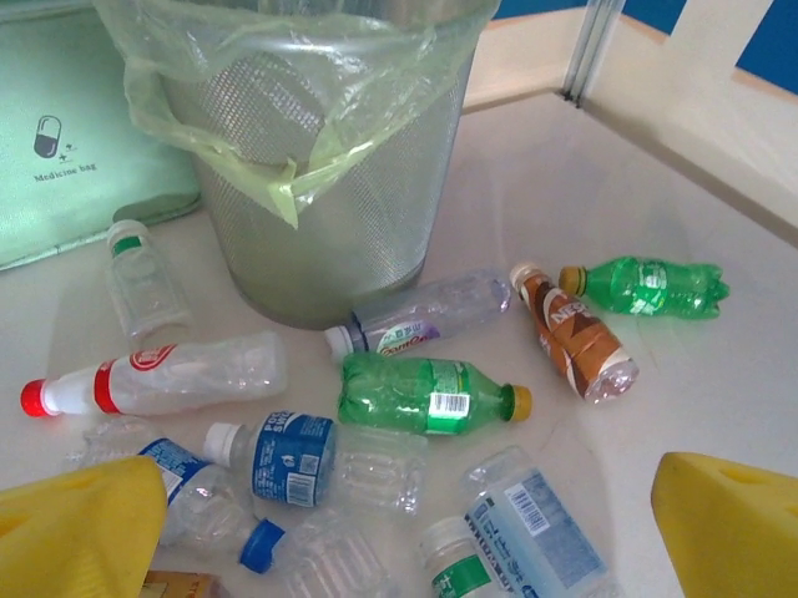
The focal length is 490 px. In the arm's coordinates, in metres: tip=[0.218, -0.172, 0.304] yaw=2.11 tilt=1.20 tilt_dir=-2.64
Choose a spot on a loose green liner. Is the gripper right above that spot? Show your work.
Loose green liner: pixel (249, 87)
Where the gripper would land: below the picture
Offset right in the picture ≈ -0.080 m
Offset up in the picture ≈ 0.225 m
Picture right, in the arm's axes = (cos(yaw), sin(yaw)) = (cos(2.11), sin(2.11)) = (-0.513, 0.858)
Picture up, in the arm's axes = (-sin(yaw), cos(yaw)) = (-0.858, -0.513)
Move = offset right × picture right + offset up × picture up = -0.080 × (-0.513, 0.858) + 0.225 × (-0.858, -0.513) = (-0.152, -0.184) m
Target = tip + move = (0.218, -0.172) + (-0.152, -0.184) = (0.066, -0.356) m
Distance to move = √((-0.152)² + (-0.184)²) = 0.239 m
Lined up (within 0.02 m)? 0.239 ≥ 0.02, so no
